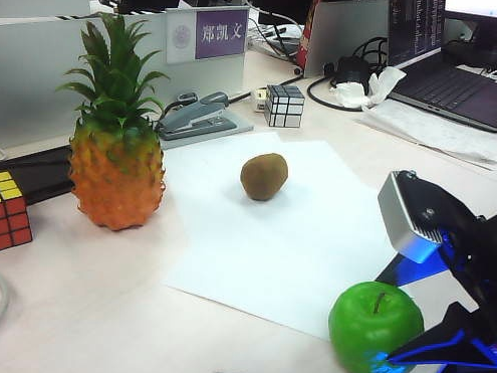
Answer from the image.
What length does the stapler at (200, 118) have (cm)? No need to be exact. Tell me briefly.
Roughly 11cm.
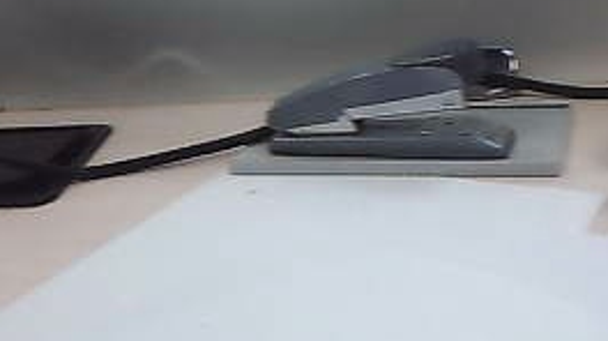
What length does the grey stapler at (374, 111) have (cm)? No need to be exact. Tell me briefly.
Roughly 11cm.
